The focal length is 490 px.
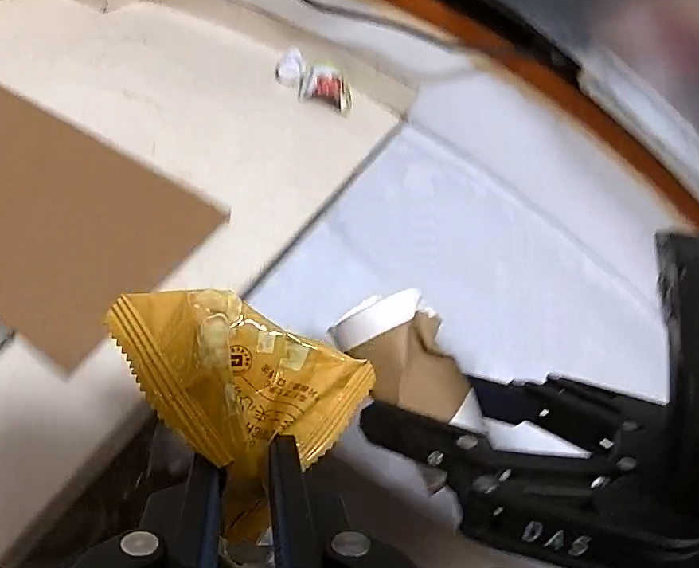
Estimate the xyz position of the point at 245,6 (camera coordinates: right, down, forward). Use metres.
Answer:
(-0.128, -0.401, 0.612)

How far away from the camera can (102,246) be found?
0.343 meters

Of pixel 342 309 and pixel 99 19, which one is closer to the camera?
pixel 342 309

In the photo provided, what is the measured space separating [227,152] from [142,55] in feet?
0.729

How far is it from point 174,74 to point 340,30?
22.3cm

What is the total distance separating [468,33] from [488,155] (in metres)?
0.165

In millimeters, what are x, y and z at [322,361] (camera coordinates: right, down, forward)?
(-8, 22, 138)

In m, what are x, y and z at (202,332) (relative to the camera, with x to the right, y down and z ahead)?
(-0.037, 0.012, 0.121)

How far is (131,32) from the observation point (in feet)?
1.886

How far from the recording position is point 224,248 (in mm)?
394

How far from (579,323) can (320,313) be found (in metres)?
0.340

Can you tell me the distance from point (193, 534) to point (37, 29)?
2.347ft

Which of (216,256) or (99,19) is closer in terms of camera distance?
(216,256)

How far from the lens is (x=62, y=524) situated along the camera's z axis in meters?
0.231

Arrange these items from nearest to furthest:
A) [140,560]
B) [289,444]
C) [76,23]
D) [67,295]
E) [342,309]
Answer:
[140,560], [289,444], [67,295], [342,309], [76,23]

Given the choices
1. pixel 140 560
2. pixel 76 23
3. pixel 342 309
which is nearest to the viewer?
pixel 140 560

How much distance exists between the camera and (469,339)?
44.8cm

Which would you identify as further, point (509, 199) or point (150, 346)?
point (509, 199)

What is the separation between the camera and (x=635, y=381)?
536 mm

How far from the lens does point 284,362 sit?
133 mm

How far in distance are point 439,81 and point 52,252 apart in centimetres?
49.4

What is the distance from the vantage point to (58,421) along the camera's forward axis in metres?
0.253

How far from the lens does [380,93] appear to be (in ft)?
2.069
